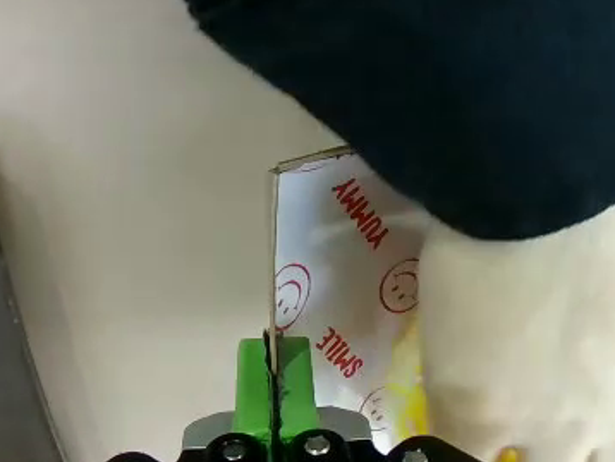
* **nearer the camera, pixel column 146, row 447 or pixel column 90, row 107:** pixel column 90, row 107
* **lens-to-pixel column 85, row 294 distance:** 34.5 cm
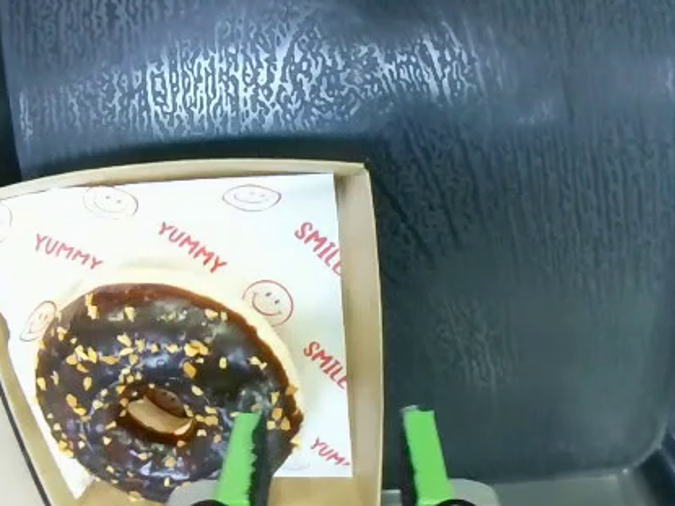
* **lens-to-pixel column 56, row 324 distance:** 17.3 cm
